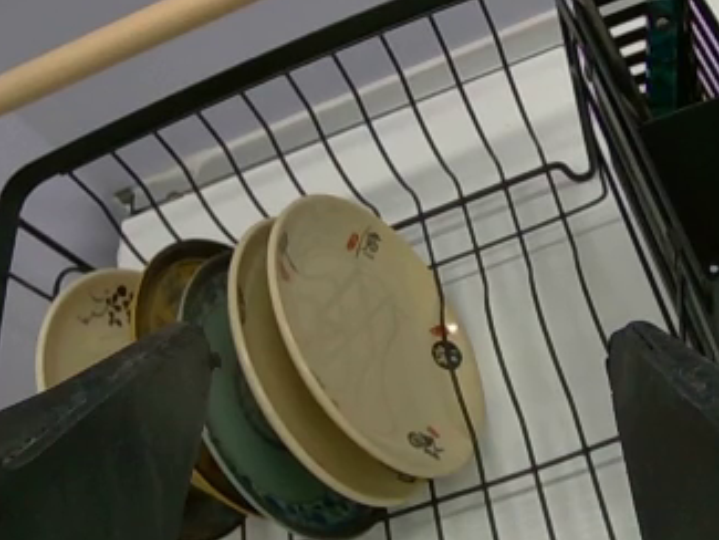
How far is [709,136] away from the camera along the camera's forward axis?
12.45 inches

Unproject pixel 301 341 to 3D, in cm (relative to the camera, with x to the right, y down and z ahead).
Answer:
(-2.4, 3.1, 37.7)

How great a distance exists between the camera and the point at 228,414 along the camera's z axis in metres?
0.365

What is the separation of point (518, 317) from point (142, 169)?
0.337 meters

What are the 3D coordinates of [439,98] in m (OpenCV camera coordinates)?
(0.055, -0.119, 0.592)

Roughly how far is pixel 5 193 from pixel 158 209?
0.600 ft

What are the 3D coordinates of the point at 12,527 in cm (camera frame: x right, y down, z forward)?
(-3.4, 2.5, 8.8)

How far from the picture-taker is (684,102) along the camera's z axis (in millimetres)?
361

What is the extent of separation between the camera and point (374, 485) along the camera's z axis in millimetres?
387

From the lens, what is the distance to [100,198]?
0.676m

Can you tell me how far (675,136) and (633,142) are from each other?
2.0 centimetres

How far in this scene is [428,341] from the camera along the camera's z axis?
1.541 feet

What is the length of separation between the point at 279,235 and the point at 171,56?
0.886 feet

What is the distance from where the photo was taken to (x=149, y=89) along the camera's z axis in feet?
2.071

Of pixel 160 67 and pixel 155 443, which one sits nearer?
pixel 155 443

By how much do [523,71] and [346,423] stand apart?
312 mm

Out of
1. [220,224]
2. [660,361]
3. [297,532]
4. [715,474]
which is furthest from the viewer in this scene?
[220,224]

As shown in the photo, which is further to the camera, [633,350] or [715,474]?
[633,350]

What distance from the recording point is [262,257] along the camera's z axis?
395mm

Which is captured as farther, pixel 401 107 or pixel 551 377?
pixel 401 107

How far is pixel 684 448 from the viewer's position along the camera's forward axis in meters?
0.103

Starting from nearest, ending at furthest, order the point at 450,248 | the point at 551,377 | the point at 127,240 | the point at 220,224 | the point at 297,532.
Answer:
the point at 297,532, the point at 551,377, the point at 450,248, the point at 220,224, the point at 127,240

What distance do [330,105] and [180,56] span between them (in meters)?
0.109
